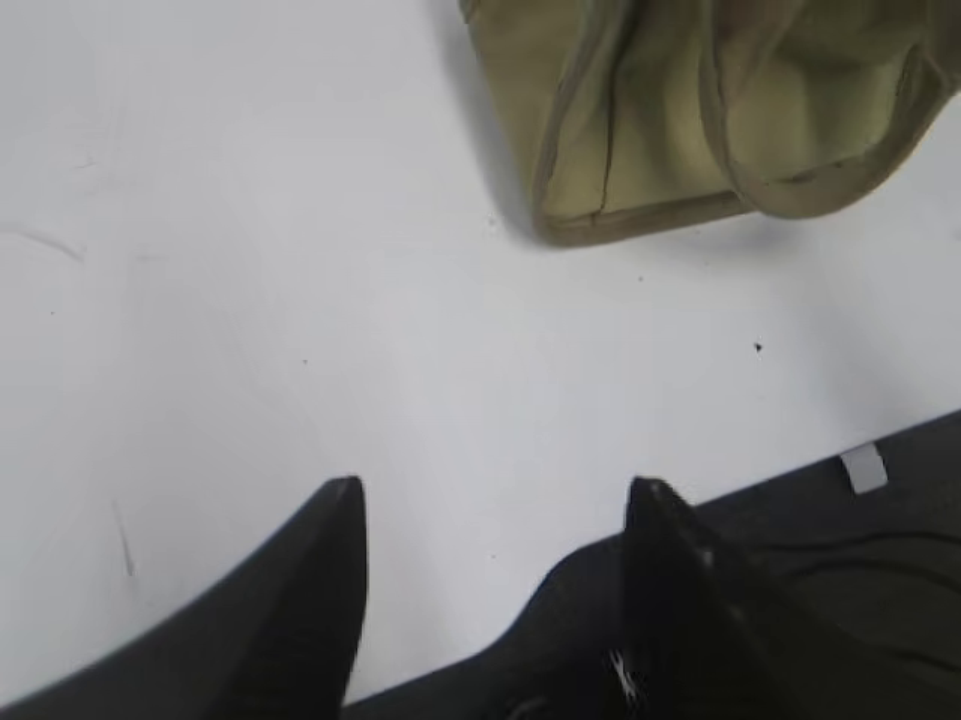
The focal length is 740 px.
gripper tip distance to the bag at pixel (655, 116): 29.4 centimeters
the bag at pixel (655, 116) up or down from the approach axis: up
